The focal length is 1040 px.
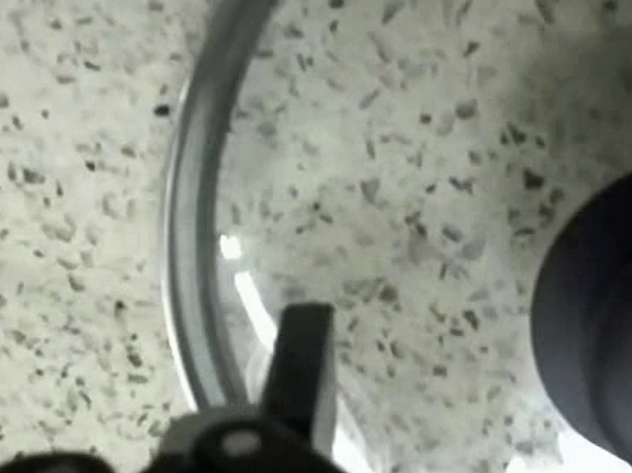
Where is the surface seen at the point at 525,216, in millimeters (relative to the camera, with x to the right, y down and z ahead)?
(41, -4, 199)

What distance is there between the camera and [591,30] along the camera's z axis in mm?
187

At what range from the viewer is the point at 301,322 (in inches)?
5.87

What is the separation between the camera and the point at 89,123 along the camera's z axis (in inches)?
8.11

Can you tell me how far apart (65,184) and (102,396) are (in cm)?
4.6

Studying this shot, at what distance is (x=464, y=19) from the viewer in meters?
0.190

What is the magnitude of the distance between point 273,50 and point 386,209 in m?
0.037

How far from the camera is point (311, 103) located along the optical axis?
0.651ft

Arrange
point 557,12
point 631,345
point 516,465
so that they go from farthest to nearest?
point 516,465 → point 557,12 → point 631,345

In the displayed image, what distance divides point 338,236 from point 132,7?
58mm

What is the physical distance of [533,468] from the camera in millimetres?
215

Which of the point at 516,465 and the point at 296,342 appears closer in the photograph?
the point at 296,342

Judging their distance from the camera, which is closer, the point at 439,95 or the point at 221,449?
the point at 221,449

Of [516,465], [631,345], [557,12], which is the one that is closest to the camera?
[631,345]

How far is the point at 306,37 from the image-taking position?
195 millimetres

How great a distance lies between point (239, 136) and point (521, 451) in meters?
0.087

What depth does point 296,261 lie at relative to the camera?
0.682 ft

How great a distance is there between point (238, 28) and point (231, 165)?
0.086ft

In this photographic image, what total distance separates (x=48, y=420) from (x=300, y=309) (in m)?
0.094

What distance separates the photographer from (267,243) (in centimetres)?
20.8

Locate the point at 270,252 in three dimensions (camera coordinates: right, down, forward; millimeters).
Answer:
(-9, 3, 208)

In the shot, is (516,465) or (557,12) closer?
(557,12)

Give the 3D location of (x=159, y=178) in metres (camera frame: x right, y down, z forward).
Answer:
(-0.030, -0.011, 0.207)
